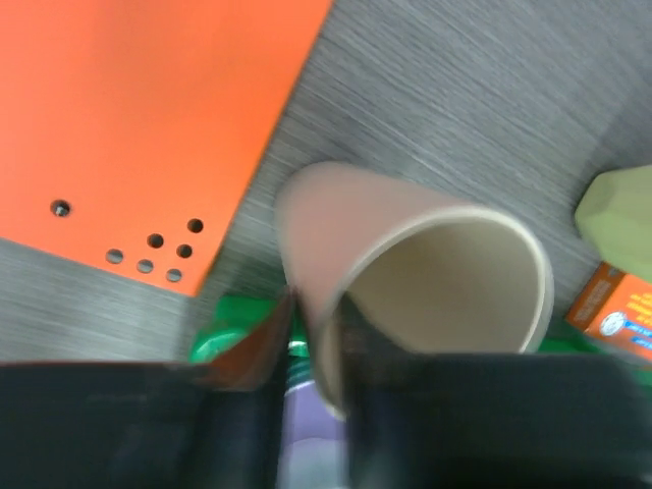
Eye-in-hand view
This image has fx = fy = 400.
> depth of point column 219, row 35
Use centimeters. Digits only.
17.8
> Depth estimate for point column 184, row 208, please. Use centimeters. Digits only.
20.1
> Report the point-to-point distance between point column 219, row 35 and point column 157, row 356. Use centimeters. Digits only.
18.7
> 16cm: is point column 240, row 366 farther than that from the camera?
no
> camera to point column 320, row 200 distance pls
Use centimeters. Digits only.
16.9
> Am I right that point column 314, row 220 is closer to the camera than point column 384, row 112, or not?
yes
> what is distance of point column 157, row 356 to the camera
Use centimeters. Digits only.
24.9
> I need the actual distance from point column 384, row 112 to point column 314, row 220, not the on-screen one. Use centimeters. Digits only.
10.6
